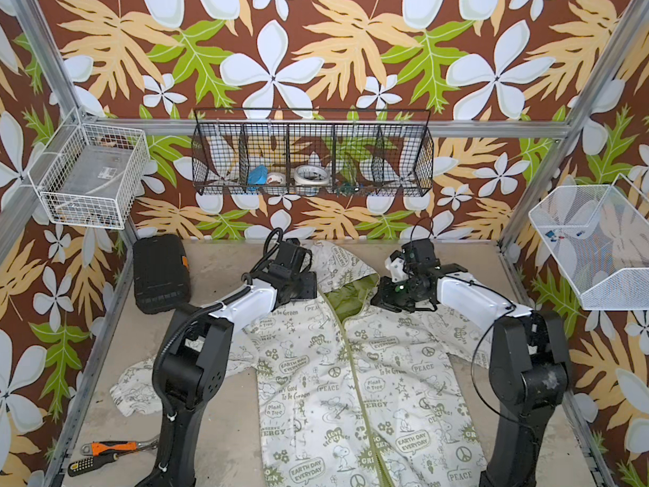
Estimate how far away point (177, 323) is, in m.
0.580
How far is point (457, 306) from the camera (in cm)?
68.5
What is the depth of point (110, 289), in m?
1.142
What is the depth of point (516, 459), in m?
0.608
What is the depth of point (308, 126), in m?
0.935
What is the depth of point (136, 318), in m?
1.050
